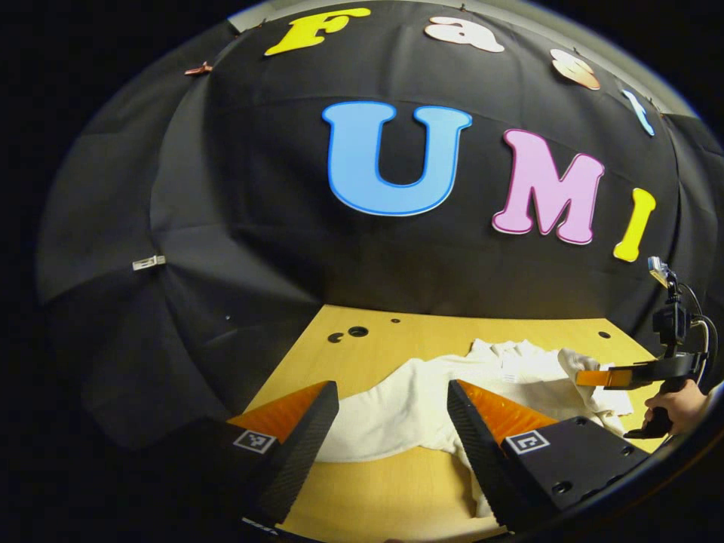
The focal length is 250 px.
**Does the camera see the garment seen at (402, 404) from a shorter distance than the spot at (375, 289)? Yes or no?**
yes

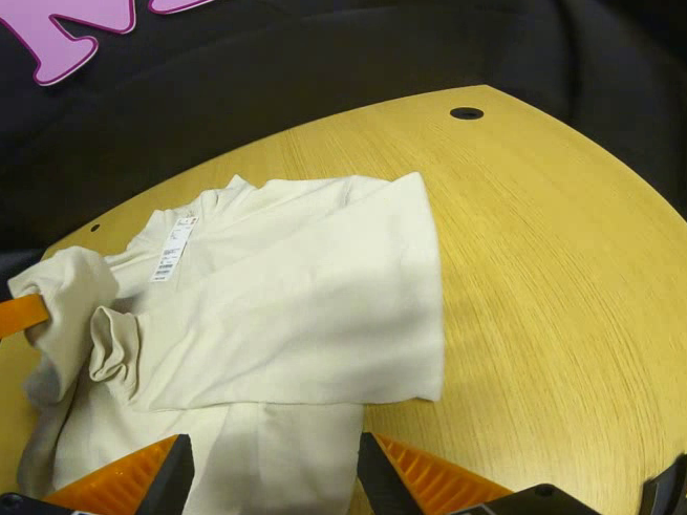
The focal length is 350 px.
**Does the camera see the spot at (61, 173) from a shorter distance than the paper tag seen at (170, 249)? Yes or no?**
no

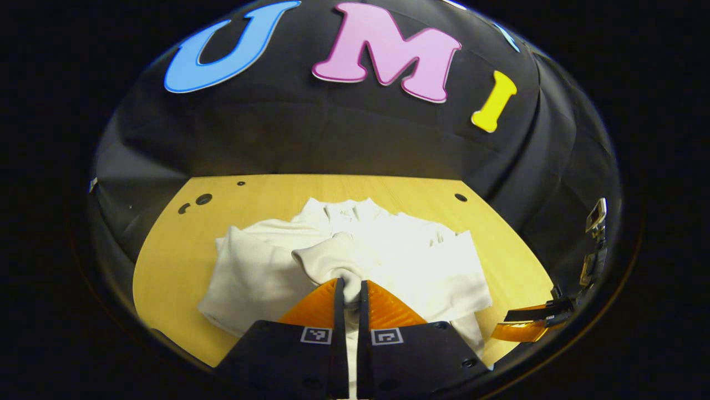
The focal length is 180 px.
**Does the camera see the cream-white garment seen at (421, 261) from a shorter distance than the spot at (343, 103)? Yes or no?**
yes

